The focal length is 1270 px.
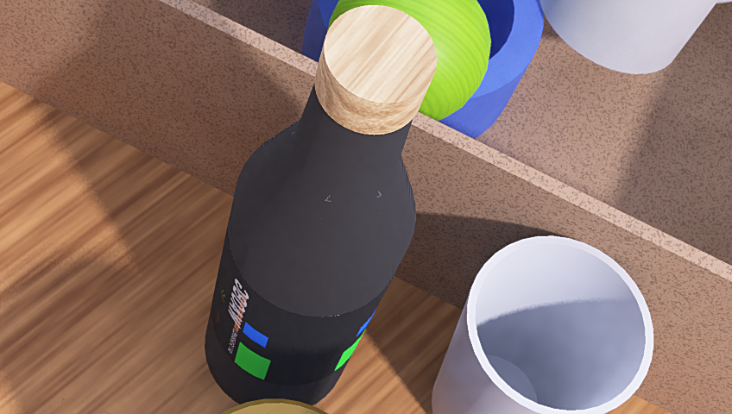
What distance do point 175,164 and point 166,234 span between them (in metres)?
0.03

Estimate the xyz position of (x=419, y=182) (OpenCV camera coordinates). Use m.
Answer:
(0.021, -0.009, 0.486)

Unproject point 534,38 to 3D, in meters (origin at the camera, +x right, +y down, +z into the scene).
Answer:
(0.075, -0.075, 0.567)

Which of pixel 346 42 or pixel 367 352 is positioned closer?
pixel 346 42

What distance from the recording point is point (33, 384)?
0.51 metres

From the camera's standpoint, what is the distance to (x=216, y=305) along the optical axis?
0.48 metres

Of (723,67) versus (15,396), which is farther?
(723,67)

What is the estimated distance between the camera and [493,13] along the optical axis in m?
0.60

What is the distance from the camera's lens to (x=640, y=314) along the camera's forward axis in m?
0.46

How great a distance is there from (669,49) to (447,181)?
0.14 metres

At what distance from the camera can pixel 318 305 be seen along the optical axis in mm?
413

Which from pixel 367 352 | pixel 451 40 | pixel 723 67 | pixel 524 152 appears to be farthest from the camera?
pixel 723 67

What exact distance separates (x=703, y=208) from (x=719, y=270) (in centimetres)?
15.5

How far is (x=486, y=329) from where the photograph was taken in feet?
1.72

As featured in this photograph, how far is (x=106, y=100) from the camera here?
53.9cm

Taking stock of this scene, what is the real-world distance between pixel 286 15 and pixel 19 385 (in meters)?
0.21

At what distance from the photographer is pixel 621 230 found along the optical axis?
17.89 inches
